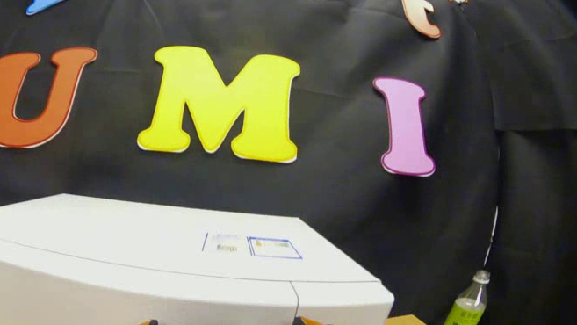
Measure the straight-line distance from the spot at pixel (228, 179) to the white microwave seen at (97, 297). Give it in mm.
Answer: 479 mm
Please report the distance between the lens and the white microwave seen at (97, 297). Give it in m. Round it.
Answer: 0.13 m
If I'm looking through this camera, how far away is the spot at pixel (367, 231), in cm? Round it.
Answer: 67 cm
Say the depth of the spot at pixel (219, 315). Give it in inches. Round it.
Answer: 6 in
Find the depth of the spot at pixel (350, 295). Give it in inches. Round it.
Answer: 7 in
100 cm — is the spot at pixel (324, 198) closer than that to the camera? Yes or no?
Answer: yes
